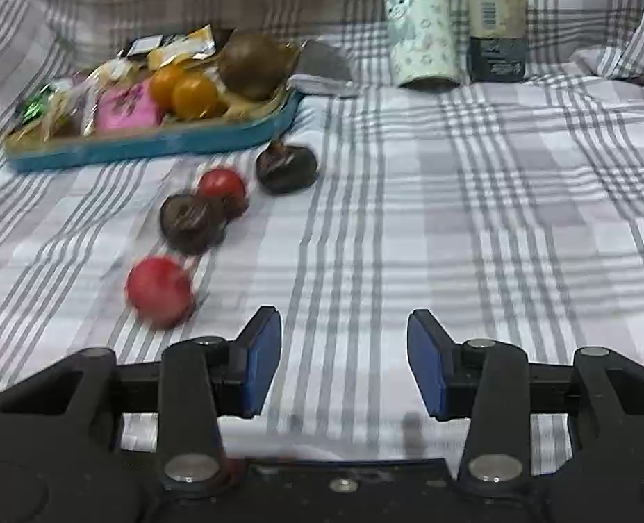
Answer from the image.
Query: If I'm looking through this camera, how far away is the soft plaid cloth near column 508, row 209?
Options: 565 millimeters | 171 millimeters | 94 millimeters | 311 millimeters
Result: 311 millimeters
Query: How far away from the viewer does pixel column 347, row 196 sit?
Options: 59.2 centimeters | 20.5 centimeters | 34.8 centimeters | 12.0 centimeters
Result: 34.8 centimeters
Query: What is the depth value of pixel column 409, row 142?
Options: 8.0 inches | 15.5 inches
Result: 15.5 inches
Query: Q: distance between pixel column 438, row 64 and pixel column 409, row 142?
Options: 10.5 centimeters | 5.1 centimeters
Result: 10.5 centimeters
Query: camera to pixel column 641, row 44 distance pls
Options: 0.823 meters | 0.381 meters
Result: 0.381 meters
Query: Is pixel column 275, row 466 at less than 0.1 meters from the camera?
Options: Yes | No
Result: Yes
